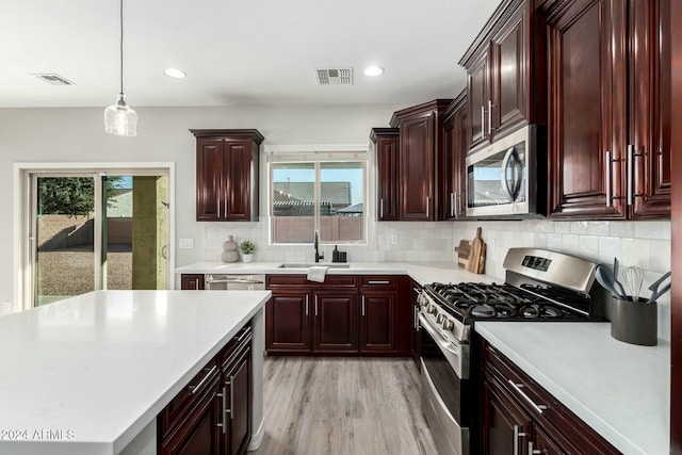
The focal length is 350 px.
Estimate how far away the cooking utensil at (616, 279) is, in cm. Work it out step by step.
Edge pixels: (614, 258), (622, 298)
True size ≈ 16.8 cm
Apparent size = sqrt((622 - 614)^2 + (298 - 258)^2) = 41 px
Depth = focal length * true size / apparent size = 350 * 16.8 / 41 = 143.4 cm
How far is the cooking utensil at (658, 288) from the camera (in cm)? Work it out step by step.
Edge pixels: (670, 270), (649, 301)
True size ≈ 12.9 cm
Apparent size = sqrt((670 - 649)^2 + (301 - 270)^2) = 37 px
Depth = focal length * true size / apparent size = 350 * 12.9 / 37 = 122.0 cm
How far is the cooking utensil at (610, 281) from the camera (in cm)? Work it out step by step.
Edge pixels: (598, 264), (621, 299)
True size ≈ 16.5 cm
Apparent size = sqrt((621 - 598)^2 + (299 - 264)^2) = 42 px
Depth = focal length * true size / apparent size = 350 * 16.5 / 42 = 137.5 cm
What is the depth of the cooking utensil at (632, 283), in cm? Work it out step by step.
Edge pixels: (633, 266), (633, 300)
True size ≈ 15.0 cm
Apparent size = 300 - 266 = 34 px
Depth = focal length * true size / apparent size = 350 * 15.0 / 34 = 154.4 cm
